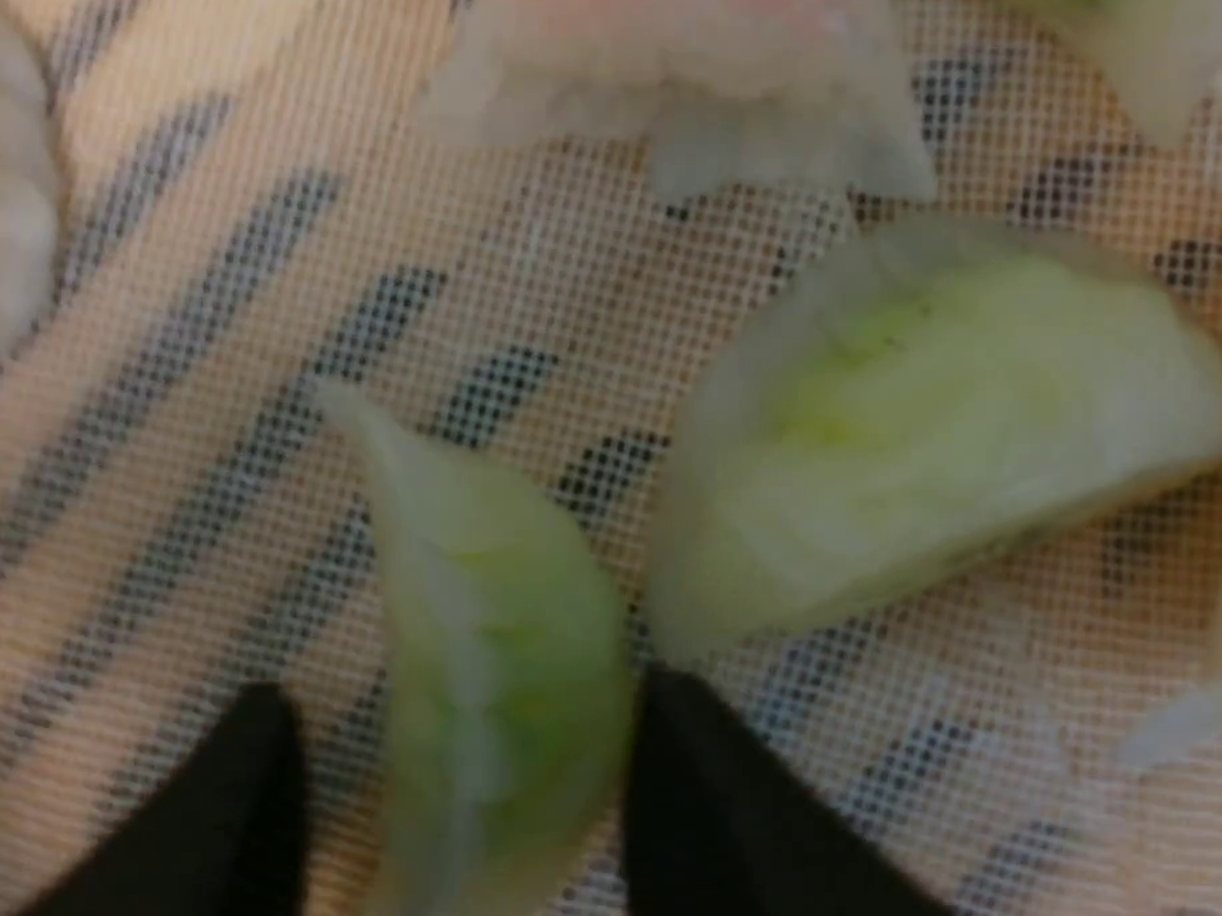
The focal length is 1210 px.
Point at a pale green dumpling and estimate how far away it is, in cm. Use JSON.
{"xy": [513, 684], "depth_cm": 10.8}
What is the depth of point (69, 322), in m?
0.121
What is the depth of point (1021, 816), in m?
0.116
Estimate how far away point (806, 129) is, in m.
0.114
